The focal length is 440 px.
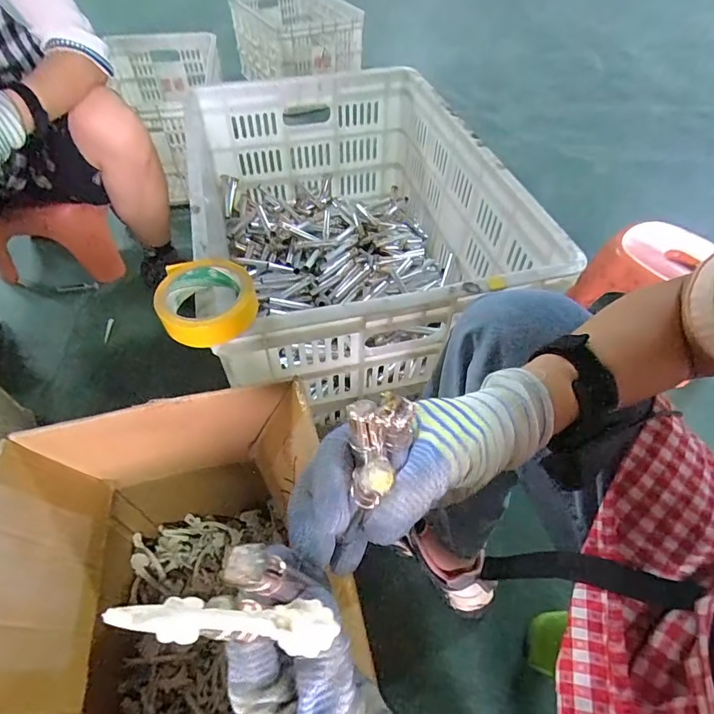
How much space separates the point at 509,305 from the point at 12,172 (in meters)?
0.917

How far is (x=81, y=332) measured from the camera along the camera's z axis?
3.184 ft

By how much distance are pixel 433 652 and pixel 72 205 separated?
1095 millimetres

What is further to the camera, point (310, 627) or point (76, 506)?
point (76, 506)

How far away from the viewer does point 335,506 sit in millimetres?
220

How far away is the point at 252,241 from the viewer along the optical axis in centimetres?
90.3

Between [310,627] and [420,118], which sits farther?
[420,118]

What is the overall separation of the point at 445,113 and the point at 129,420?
0.713 meters

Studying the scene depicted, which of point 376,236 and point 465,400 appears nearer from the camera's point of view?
point 465,400

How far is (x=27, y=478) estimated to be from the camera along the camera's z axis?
1.362 feet

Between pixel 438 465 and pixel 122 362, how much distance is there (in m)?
0.897

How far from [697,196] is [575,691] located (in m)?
1.649

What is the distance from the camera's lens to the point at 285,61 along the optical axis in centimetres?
146.5

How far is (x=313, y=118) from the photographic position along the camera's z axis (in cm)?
93.2

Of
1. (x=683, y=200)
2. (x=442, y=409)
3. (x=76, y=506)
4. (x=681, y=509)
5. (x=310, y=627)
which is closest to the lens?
(x=310, y=627)

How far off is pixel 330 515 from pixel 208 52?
149.2 cm

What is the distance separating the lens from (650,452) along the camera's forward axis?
0.372m

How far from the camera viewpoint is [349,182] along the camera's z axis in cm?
106.3

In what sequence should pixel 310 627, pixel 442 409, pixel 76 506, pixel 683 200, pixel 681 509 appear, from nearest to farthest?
pixel 310 627, pixel 442 409, pixel 681 509, pixel 76 506, pixel 683 200

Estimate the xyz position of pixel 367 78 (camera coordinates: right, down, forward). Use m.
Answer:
(0.021, -0.554, 0.880)

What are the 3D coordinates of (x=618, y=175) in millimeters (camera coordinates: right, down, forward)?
(822, -571, 1393)

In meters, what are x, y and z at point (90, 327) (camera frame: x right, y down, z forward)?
(-0.587, -0.065, 0.976)

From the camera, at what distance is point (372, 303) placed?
0.500 m
